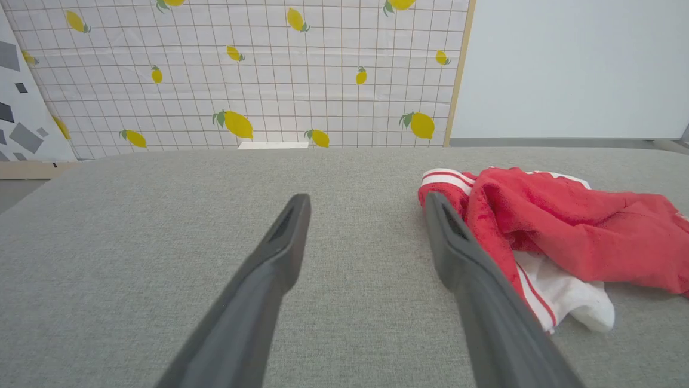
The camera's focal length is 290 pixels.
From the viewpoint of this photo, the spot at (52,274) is 24.5 centimeters away.
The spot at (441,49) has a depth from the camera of 81.1 centimeters.
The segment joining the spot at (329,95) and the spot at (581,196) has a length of 74.9 centimeters.
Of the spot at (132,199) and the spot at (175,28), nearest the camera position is the spot at (132,199).
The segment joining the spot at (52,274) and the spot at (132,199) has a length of 10.7 centimeters.
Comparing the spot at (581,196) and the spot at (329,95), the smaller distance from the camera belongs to the spot at (581,196).
